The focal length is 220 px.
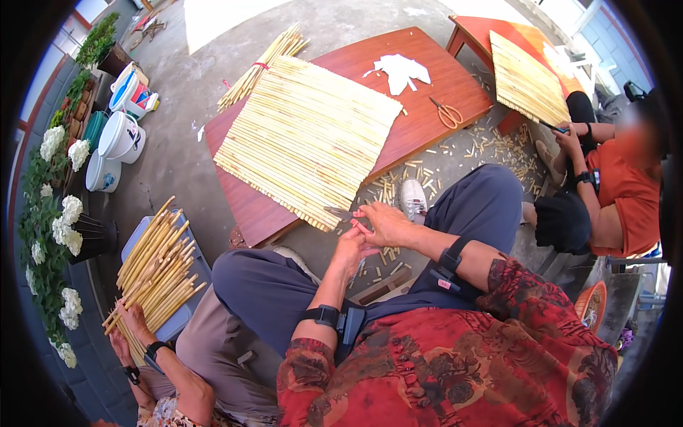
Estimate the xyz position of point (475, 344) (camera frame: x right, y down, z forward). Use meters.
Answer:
(0.147, 0.147, 0.176)

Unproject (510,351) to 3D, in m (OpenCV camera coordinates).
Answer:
(0.174, 0.144, 0.139)

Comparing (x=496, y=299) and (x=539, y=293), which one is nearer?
(x=539, y=293)

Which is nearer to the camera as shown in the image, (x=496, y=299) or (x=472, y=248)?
(x=496, y=299)

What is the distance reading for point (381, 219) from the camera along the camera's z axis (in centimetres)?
43.0

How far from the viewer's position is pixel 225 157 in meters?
0.56

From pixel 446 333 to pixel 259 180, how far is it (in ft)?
1.75

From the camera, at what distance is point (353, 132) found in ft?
1.76

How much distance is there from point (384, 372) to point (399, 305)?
0.566 ft

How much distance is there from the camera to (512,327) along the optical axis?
0.15m

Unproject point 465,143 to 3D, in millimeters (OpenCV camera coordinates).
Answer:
(493, -271, 745)

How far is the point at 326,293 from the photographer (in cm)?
37.5

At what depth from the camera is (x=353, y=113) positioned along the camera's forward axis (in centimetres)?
54.0

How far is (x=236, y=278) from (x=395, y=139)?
19.61 inches

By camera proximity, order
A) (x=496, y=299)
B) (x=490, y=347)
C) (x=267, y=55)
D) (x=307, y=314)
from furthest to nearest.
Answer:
(x=267, y=55), (x=307, y=314), (x=496, y=299), (x=490, y=347)

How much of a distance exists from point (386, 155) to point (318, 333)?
17.29 inches

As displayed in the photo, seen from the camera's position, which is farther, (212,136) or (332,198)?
(212,136)

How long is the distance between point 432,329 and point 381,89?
621 millimetres

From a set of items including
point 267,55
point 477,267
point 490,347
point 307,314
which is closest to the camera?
point 490,347

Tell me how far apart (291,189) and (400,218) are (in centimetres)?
27.2

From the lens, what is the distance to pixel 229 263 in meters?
0.33

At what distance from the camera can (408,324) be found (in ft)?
0.95

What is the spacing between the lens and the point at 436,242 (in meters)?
0.35
